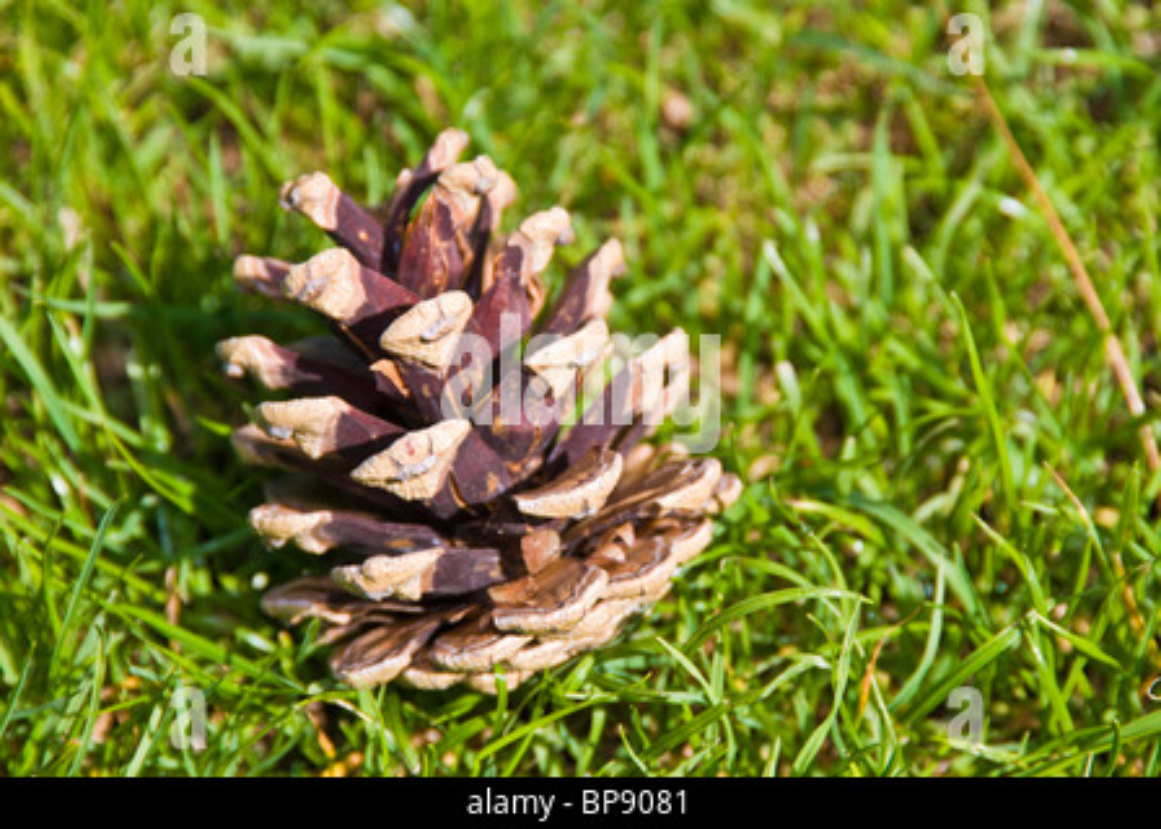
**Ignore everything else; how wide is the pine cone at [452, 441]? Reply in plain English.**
About 2.3 inches, judging by the image.

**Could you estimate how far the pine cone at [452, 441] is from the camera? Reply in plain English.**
Estimated at 7.3 inches.

